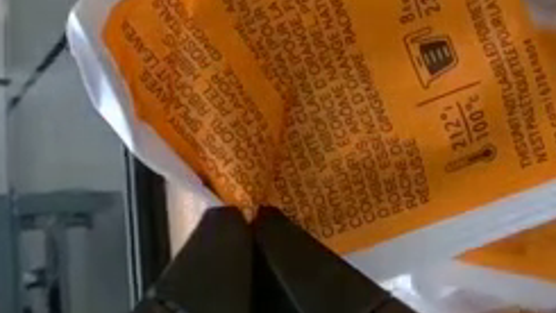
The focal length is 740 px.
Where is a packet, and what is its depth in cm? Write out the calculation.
Position in the image: (302, 44)
Opposite edges: (148, 163), (521, 2)
Apparent size = √((521 − 148)² + (163 − 2)²) = 406 px
Physical size ≈ 6.2 cm
Depth = focal length × physical size / apparent size = 740 × 6.2 / 406 = 11.3 cm
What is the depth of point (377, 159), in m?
0.11
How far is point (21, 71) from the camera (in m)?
4.32
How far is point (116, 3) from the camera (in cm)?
10.7
